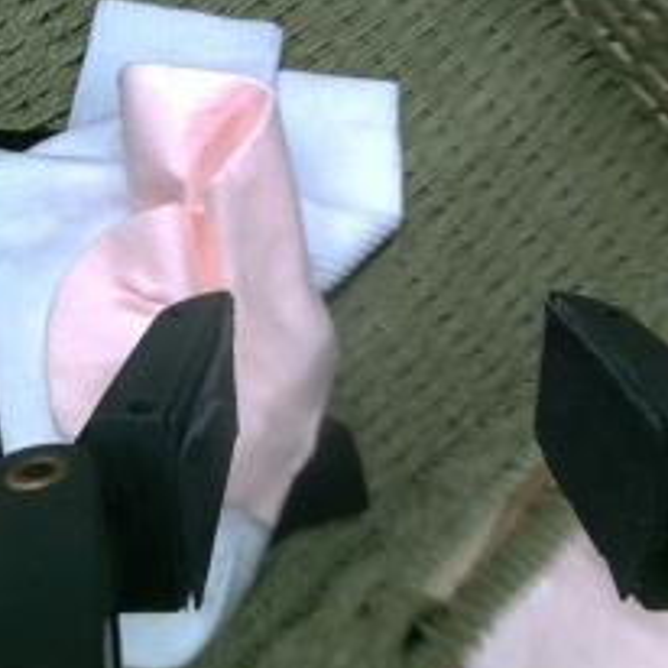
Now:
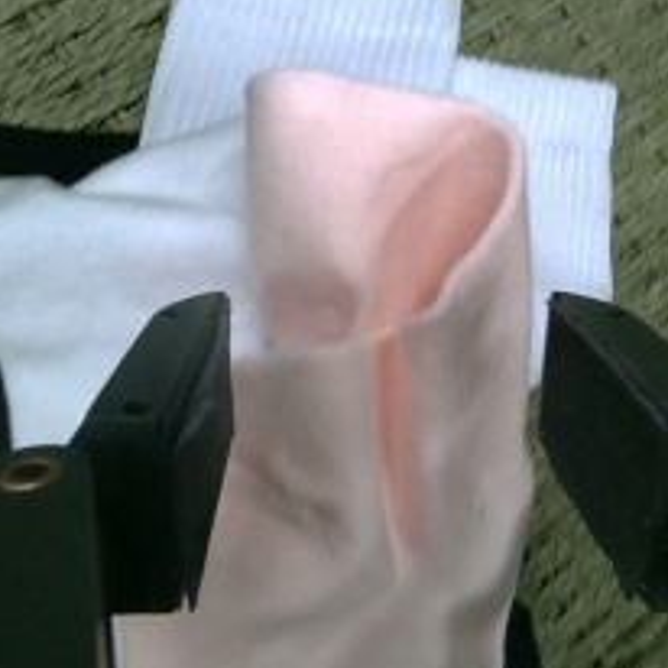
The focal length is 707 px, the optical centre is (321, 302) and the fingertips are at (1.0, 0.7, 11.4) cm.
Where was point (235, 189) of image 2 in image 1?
[120, 148]
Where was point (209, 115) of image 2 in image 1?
[112, 113]
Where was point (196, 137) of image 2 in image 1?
[99, 121]
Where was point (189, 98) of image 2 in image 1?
[99, 103]
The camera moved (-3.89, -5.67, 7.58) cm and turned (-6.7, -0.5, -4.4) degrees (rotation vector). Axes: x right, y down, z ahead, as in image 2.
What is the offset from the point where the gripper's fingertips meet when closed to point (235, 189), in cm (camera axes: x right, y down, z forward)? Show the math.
Same point in image 1: (120, 148)
Lens distortion: small
With the camera's turn undone = (120, 148) rotated by (6.7, 0.5, 4.4) degrees = (136, 44)
Parallax in y = 44 - 189 = -145 px
Pixels from centre = 44 - 302 = -258 px
Depth = (focal length * move down - pixels from centre * move ahead) / parallax = (707 * (-5.67) - (-258) * 7.58) / (-145) = (-4008.69 - (-1955.64)) / (-145) = -2053.05 / (-145) = 14.2 cm
Right of the camera = (x - centre x) * depth / focal length = (235 - 321) * 14.2 / 707 = -1.7 cm
Down from the camera = (y - centre y) * depth / focal length = (189 - 302) * 14.2 / 707 = -2.3 cm
From the fingertips = (right, down, depth) - fingertips = (-1.7, -2.3, 14.2) - (1.0, 0.7, 11.4) = (-2.7, -3.0, 2.8) cm
Would closing now pinch that exact spot? no
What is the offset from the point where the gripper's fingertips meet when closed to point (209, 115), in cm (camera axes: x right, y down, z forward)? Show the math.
Same point in image 1: (112, 113)
Lens distortion: small
With the camera's turn undone = (112, 113) rotated by (6.7, 0.5, 4.4) degrees = (129, 6)
Parallax in y = 6 - 115 = -109 px
Pixels from centre = 6 - 302 = -296 px
Depth = (focal length * move down - pixels from centre * move ahead) / parallax = (707 * (-5.67) - (-296) * 7.58) / (-109) = (-4008.69 - (-2243.68)) / (-109) = -1765.01 / (-109) = 16.2 cm
Right of the camera = (x - centre x) * depth / focal length = (209 - 321) * 16.2 / 707 = -2.6 cm
Down from the camera = (y - centre y) * depth / focal length = (115 - 302) * 16.2 / 707 = -4.3 cm
From the fingertips = (right, down, depth) - fingertips = (-2.6, -4.3, 16.2) - (1.0, 0.7, 11.4) = (-3.6, -5.0, 4.8) cm
Would closing now pinch that exact spot? no
